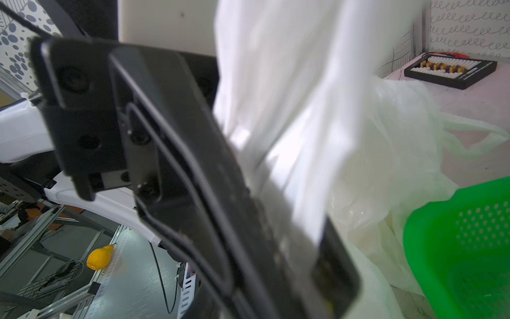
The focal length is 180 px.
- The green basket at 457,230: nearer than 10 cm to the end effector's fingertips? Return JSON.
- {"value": false}
